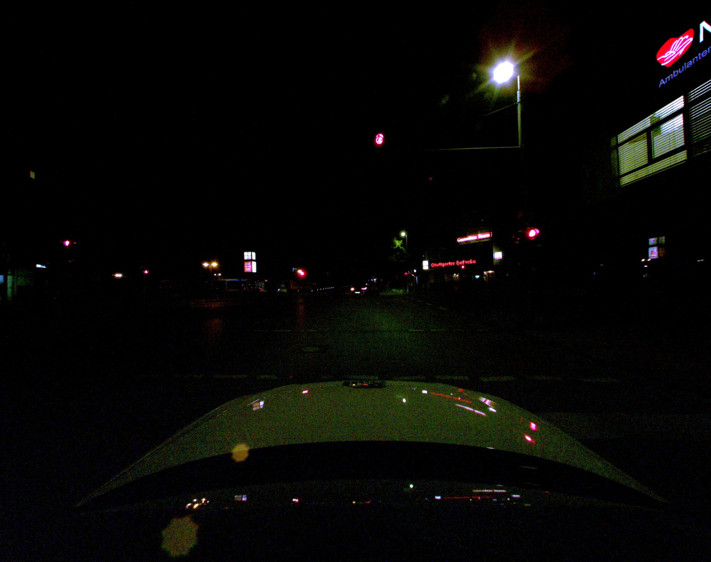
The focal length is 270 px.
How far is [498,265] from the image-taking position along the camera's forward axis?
112ft

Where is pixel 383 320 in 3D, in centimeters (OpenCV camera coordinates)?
(89, 158, 1045)

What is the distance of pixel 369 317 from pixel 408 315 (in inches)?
74.1

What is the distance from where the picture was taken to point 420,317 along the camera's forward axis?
37.3 ft

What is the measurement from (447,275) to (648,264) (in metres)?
29.7

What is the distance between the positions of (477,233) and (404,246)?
34.0 ft

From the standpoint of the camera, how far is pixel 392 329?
27.1 feet

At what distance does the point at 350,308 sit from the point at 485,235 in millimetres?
25258

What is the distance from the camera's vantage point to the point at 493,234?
32841 millimetres

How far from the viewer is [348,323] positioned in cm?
968

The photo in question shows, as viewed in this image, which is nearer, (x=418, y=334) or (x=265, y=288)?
(x=418, y=334)

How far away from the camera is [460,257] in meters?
36.6

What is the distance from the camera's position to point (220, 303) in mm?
23050

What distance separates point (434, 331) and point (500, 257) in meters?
28.6

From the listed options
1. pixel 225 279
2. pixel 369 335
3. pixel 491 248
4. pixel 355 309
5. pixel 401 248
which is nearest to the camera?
pixel 369 335

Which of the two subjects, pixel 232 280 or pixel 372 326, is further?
pixel 232 280

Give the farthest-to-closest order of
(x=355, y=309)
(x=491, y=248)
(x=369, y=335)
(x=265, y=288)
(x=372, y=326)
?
(x=265, y=288)
(x=491, y=248)
(x=355, y=309)
(x=372, y=326)
(x=369, y=335)

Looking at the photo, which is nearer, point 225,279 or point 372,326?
point 372,326

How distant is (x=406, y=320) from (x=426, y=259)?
35207mm

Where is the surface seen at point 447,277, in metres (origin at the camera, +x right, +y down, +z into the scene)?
(13.30, -0.37, 40.79)

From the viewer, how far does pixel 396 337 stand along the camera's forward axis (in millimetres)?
7204

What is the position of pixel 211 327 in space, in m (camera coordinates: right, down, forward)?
(-5.43, 1.72, 9.70)

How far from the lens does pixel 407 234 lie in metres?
39.3
